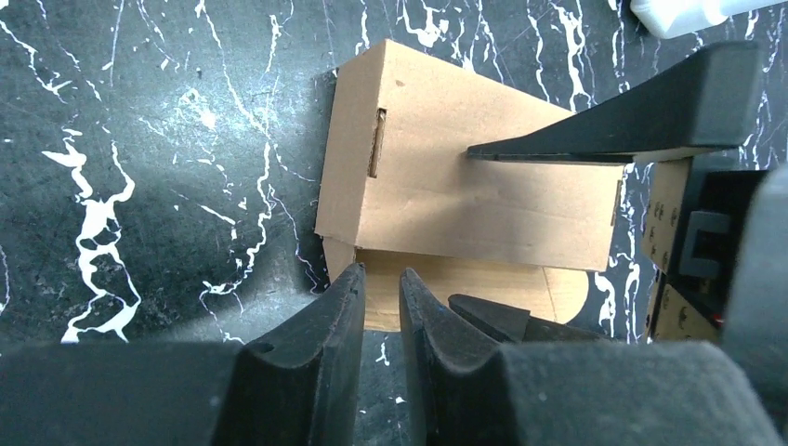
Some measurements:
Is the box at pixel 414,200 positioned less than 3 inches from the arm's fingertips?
yes

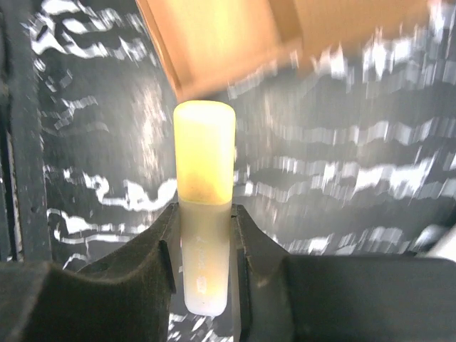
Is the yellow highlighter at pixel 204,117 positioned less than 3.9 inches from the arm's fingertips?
yes

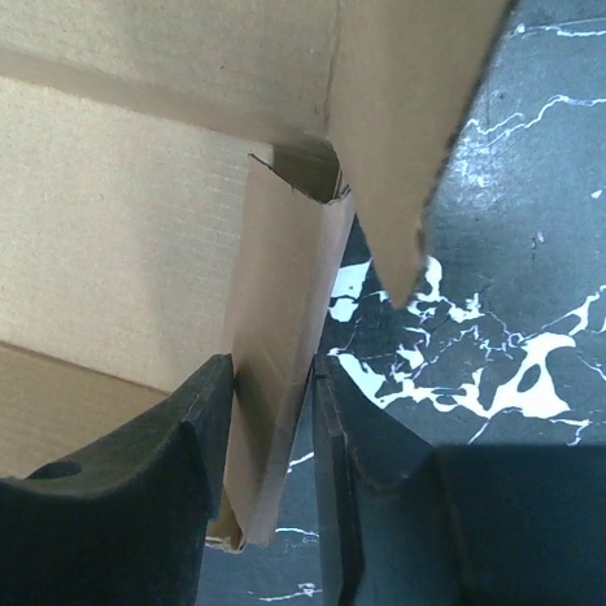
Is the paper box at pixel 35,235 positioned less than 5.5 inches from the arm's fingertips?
yes

